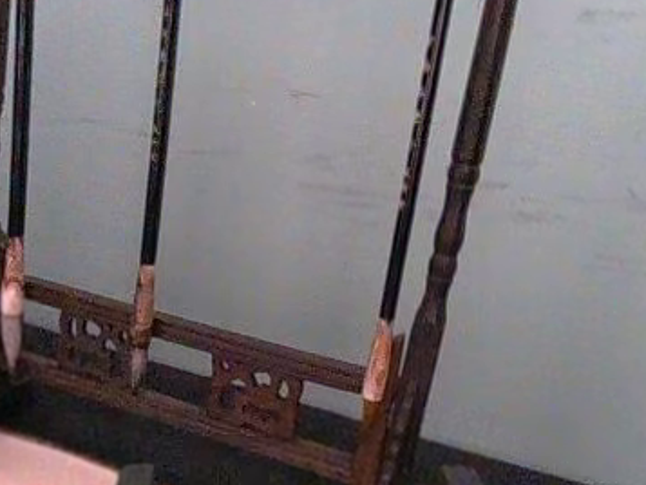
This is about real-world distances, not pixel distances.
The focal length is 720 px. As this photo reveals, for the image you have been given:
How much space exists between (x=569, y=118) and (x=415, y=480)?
24.0cm

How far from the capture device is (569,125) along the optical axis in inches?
17.37

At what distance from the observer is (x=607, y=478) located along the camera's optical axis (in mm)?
477

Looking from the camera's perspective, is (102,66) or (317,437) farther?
(102,66)

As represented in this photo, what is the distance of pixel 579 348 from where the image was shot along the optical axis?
465 mm

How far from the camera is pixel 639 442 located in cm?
46.6

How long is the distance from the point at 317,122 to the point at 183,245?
0.141 metres

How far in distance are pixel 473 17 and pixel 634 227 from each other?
0.523ft

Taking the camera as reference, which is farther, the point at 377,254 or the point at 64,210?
the point at 64,210

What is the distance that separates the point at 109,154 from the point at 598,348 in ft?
1.222

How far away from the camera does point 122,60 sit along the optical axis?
522mm

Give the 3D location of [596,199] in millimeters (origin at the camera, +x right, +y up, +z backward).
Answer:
(164, 25, -445)

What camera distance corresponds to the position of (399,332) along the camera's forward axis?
49.8cm

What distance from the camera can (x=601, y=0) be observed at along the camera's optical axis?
42.3 centimetres

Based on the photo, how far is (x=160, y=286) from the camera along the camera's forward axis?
1.805 ft

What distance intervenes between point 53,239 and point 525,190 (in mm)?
368

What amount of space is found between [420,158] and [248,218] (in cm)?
23.8

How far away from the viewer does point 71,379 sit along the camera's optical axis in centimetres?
38.1

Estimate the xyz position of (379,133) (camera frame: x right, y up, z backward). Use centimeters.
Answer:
(3.6, 7.2, -47.6)

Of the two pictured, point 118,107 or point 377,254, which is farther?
point 118,107

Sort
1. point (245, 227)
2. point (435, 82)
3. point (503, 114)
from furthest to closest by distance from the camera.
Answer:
1. point (245, 227)
2. point (503, 114)
3. point (435, 82)

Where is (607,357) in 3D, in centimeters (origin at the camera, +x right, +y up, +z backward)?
(17.9, -7.3, -46.2)

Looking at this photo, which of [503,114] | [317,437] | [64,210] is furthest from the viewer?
[64,210]
